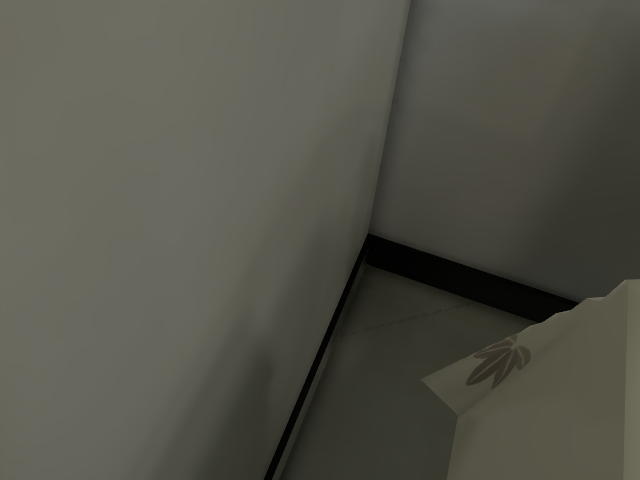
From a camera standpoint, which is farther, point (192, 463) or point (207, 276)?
point (192, 463)

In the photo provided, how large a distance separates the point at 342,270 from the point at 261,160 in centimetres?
53.9

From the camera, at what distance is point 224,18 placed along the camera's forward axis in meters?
0.209

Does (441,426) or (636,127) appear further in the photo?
(441,426)

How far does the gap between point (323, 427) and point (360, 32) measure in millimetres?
678

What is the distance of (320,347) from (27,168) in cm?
76.1

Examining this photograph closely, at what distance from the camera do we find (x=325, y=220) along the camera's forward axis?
0.555 meters

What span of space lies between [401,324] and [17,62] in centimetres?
93.4

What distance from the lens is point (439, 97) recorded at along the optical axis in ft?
2.329

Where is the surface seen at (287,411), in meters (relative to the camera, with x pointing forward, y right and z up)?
(0.750, -0.049, -0.259)

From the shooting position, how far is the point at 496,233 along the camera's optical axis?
2.875 ft

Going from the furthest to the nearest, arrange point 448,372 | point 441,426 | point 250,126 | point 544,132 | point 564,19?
point 441,426 > point 544,132 > point 564,19 > point 448,372 > point 250,126

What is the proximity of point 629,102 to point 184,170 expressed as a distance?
2.003ft

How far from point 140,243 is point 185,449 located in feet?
0.665

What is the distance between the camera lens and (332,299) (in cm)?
82.7

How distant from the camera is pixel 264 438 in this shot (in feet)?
2.079

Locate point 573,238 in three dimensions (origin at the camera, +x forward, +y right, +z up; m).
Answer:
(0.818, 0.418, 0.002)

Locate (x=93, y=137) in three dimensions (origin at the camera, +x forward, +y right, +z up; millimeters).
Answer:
(157, -71, 32)

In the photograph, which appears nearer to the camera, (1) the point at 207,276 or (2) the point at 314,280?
(1) the point at 207,276

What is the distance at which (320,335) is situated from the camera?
2.720ft

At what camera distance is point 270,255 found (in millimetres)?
390

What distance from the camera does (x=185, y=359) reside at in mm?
291

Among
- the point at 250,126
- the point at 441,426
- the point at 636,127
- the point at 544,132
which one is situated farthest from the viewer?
the point at 441,426
